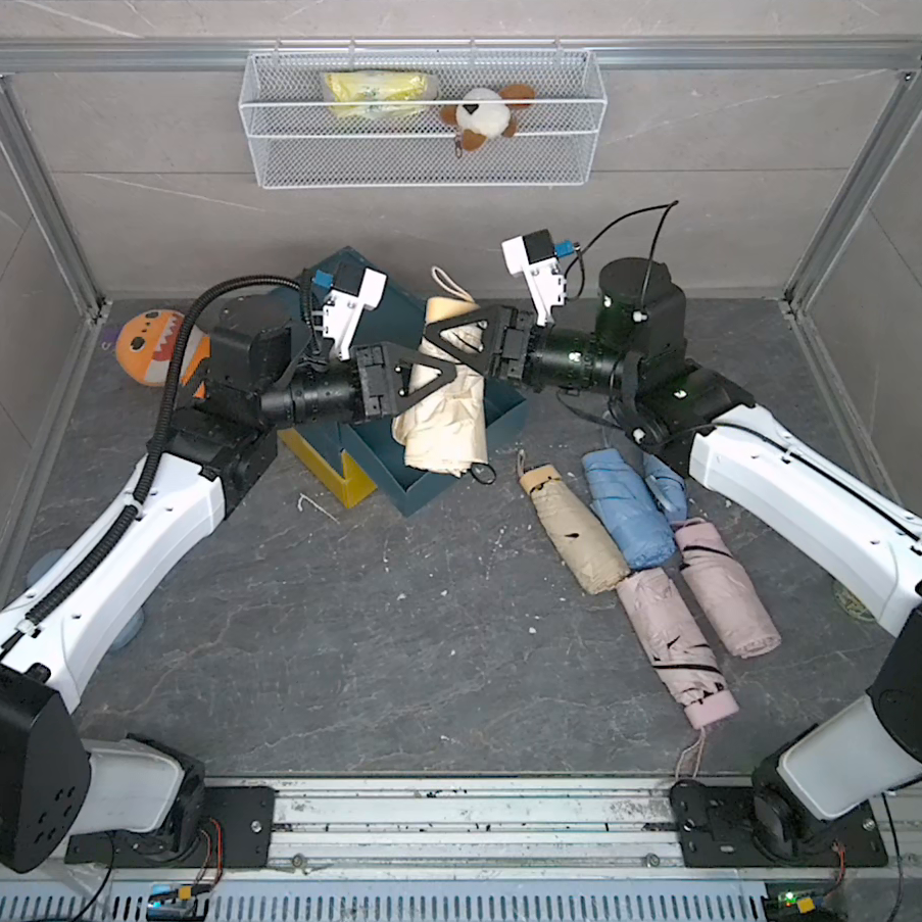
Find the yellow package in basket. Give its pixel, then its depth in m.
(350, 92), 0.854 m
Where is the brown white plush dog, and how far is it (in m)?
(483, 113), 0.871 m
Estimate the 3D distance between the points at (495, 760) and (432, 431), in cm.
38.7
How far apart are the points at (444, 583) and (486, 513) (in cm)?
11.5
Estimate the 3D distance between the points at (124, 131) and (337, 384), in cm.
62.1
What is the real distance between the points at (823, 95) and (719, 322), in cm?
36.3
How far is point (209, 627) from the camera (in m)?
0.888
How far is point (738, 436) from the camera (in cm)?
55.4
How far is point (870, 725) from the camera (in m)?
0.526
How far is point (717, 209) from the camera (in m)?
1.146
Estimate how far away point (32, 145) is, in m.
1.039
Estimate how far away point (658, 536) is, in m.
0.915
